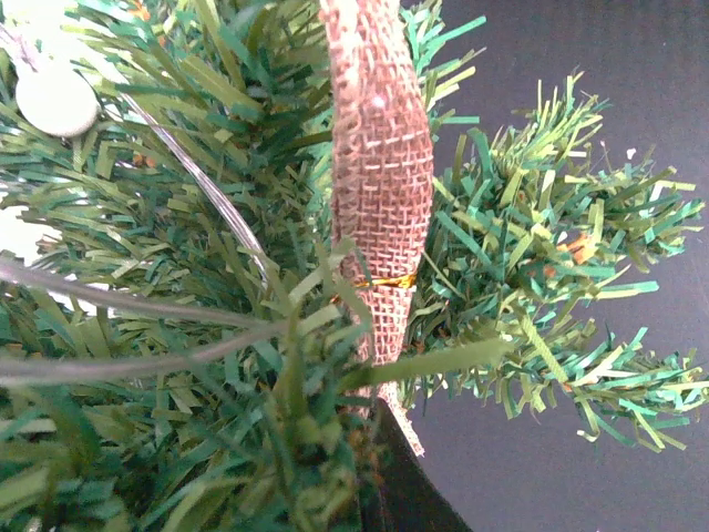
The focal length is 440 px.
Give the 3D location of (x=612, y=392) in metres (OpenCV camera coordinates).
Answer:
(0.076, 0.037, 0.129)

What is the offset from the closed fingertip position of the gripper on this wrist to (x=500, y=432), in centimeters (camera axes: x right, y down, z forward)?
(10.6, 9.0, 22.8)

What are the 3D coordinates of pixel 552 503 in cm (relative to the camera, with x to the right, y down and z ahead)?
(14.0, 16.9, 30.9)

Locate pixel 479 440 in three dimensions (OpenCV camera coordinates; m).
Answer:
(0.093, 0.132, 0.331)

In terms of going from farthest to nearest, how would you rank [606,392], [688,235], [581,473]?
[581,473], [688,235], [606,392]

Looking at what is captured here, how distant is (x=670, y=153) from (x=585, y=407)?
0.218 metres

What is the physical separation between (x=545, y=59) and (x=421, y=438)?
0.298 metres

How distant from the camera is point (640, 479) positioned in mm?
284

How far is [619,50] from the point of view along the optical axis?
0.277m

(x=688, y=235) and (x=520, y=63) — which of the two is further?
(x=520, y=63)

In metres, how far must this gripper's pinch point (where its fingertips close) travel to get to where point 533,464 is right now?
0.276

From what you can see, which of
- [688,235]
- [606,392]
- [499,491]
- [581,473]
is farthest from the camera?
[499,491]

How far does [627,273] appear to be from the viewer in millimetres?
280

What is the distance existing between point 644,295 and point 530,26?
0.199m

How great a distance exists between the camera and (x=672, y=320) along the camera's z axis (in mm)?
271

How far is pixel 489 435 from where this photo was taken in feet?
1.075

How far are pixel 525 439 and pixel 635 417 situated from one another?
8.40 inches

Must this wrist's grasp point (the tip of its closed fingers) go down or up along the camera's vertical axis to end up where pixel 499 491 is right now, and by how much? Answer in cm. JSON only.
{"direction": "down", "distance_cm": 13.6}

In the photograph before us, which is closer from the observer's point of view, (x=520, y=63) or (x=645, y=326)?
(x=645, y=326)

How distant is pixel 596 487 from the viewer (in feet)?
0.971

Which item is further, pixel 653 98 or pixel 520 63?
pixel 520 63

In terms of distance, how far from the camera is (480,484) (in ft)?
1.091

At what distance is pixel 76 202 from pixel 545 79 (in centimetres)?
29.3

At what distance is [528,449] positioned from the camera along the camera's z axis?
31.5 cm

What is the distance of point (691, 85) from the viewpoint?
261 millimetres

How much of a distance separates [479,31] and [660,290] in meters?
0.219
